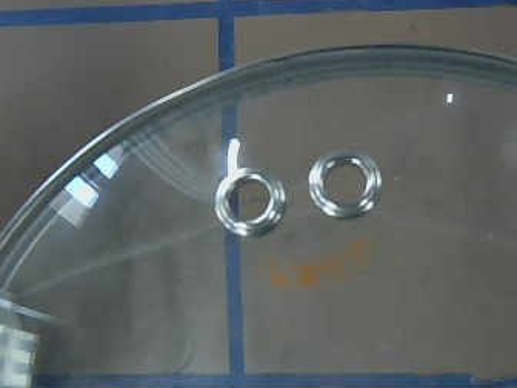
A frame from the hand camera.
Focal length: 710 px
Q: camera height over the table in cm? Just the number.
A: 45.5
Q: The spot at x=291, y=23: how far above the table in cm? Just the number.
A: 0.0
